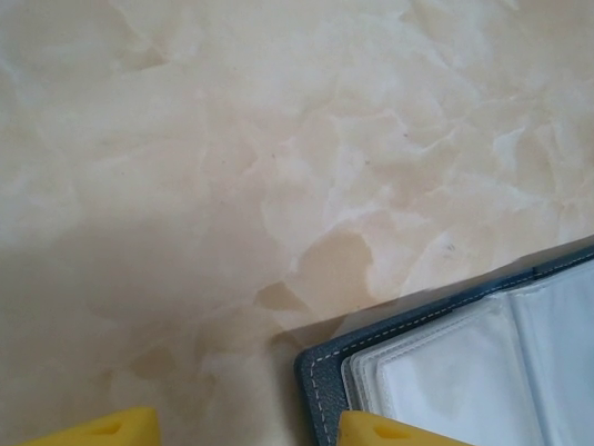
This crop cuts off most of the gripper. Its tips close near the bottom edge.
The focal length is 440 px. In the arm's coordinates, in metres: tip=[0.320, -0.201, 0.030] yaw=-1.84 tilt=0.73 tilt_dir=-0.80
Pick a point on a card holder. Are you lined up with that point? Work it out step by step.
Card holder: at (475, 367)
Spot straight below the gripper: (221, 417)
Gap right in the picture ≈ 0.076 m
Gap up in the picture ≈ 0.012 m
Picture right, in the arm's axes = (cos(yaw), sin(yaw)) = (cos(-1.84), sin(-1.84)) = (-0.266, -0.964)
Picture up, in the arm's axes = (-sin(yaw), cos(yaw)) = (0.964, -0.266)
Move = gap right * picture right + gap up * picture up = 0.076 * (-0.266, -0.964) + 0.012 * (0.964, -0.266) = (-0.009, -0.076) m
Goal = tip + move = (0.320, -0.201) + (-0.009, -0.076) = (0.311, -0.277) m
Distance to move = sqrt((-0.009)^2 + (-0.076)^2) = 0.077 m
Lined up (within 0.02 m)? 0.077 >= 0.02, so no
